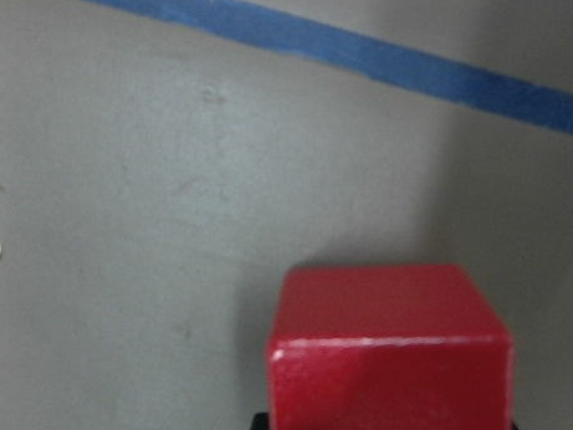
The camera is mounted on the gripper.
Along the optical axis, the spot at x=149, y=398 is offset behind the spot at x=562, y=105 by 0.027 metres.
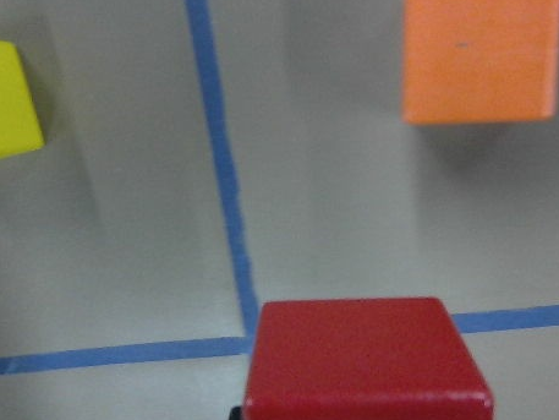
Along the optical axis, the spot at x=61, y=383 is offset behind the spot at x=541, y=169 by 0.076 metres.
